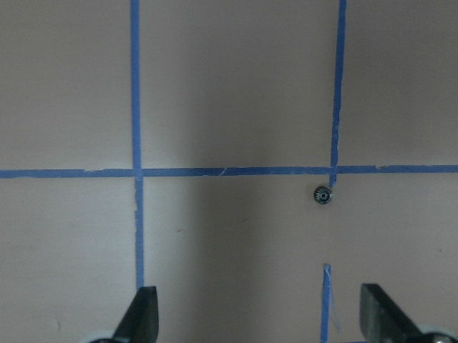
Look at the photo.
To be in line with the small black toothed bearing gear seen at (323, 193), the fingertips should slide 10 centimeters to the right.
